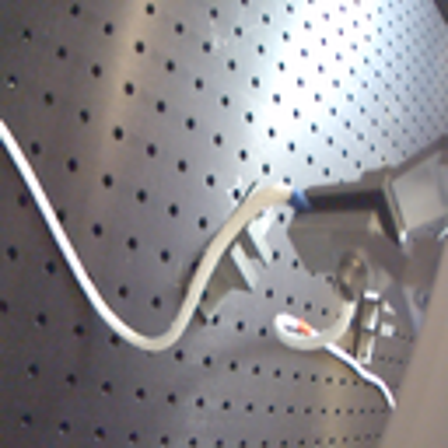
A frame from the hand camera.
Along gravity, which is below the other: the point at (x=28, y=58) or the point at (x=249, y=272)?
point at (x=28, y=58)
